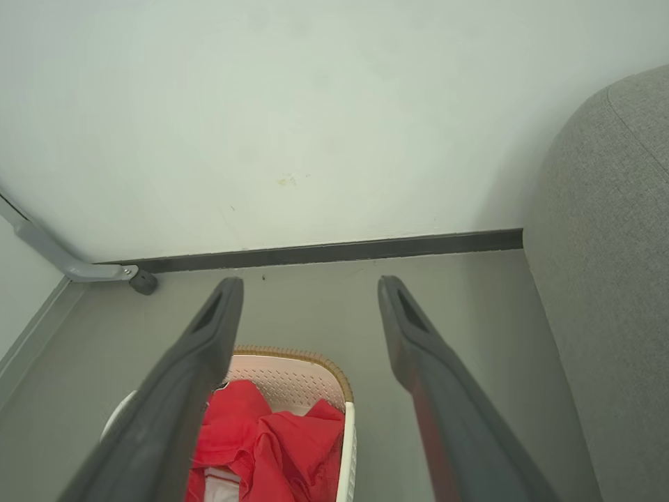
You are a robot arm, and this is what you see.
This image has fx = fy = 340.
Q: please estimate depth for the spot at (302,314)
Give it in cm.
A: 64.5 centimeters
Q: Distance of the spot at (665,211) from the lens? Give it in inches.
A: 9.5 inches
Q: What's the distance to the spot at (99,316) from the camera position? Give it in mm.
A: 791 millimeters
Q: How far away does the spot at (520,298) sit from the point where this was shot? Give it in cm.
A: 55.2 centimeters
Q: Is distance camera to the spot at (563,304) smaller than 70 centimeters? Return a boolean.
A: true
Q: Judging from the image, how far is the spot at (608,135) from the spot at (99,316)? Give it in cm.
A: 97.9 centimeters
